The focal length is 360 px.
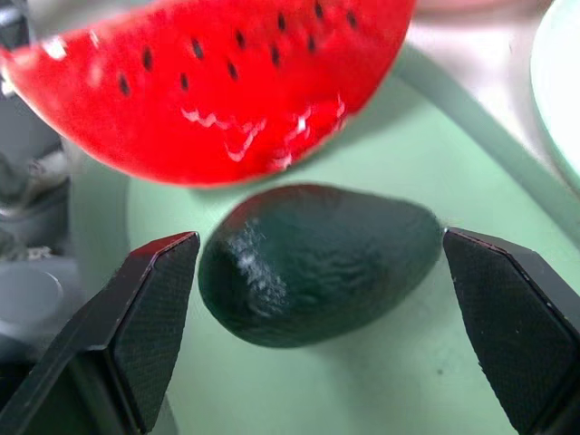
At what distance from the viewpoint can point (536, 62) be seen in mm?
162

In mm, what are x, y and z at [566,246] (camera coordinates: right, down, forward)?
(117, 12, 146)

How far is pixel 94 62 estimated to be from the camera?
4.69 inches

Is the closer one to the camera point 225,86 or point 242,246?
point 242,246

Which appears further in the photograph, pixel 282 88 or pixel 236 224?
pixel 282 88

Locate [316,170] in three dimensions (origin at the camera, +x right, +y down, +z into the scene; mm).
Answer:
(15, -23, 174)

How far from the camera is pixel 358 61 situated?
0.149 m

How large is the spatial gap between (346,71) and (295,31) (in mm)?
28

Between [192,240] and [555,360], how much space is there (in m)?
0.080

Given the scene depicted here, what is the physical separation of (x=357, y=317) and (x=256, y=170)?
0.260 feet

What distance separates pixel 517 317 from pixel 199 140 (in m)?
0.120

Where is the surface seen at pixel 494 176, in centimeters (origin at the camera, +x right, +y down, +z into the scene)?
(9.7, -1.9, 16.4)

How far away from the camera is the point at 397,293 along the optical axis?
11.8 centimetres

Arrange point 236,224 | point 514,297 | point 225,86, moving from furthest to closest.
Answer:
point 225,86
point 236,224
point 514,297

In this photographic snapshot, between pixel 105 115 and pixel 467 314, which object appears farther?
pixel 105 115

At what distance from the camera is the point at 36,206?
840 mm

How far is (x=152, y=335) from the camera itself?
0.070 m

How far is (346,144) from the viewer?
17.8 centimetres

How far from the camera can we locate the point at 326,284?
97mm

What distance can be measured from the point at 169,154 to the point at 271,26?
0.062 meters

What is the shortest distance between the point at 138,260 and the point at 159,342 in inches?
0.69

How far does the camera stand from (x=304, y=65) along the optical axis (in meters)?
0.142

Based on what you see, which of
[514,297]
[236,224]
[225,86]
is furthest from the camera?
[225,86]
